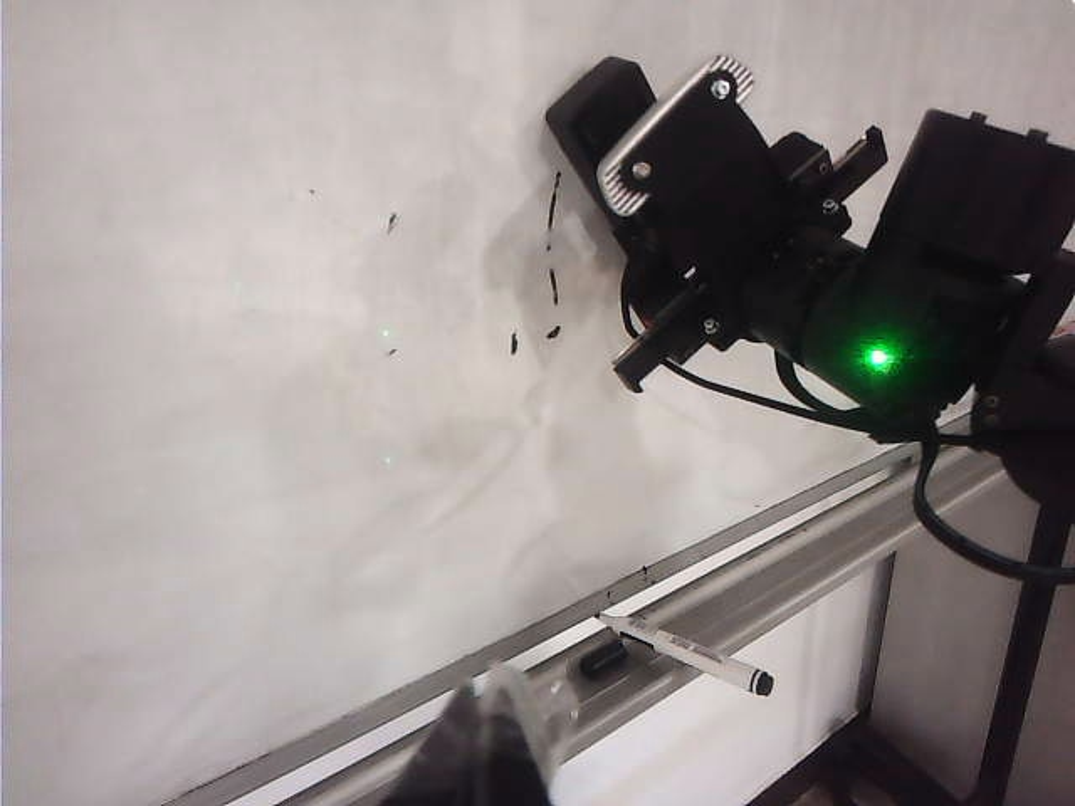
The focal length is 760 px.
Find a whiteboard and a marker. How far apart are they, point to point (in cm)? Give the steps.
Whiteboard: pixel (296, 486), depth ≈ 37.9 cm
Marker: pixel (729, 670), depth ≈ 48.3 cm
Difference in the image plane ≈ 27.1 cm
Depth difference = 48.3 - 37.9 = 10.4 cm
Straight-line distance = sqrt(difference in the image plane^2 + depth difference^2) = sqrt(27.1^2 + 10.4^2) = 29.0 cm
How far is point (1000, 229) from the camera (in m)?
0.26
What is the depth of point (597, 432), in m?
0.50
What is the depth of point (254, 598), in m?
0.38
